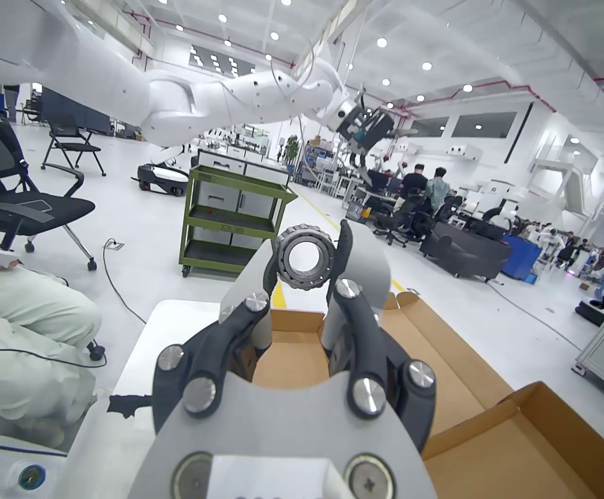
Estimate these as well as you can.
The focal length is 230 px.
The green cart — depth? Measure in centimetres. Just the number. 150
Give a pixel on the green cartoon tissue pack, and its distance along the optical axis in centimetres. no green cartoon tissue pack visible
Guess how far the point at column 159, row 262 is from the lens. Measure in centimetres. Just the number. 164
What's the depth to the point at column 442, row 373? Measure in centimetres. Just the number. 42
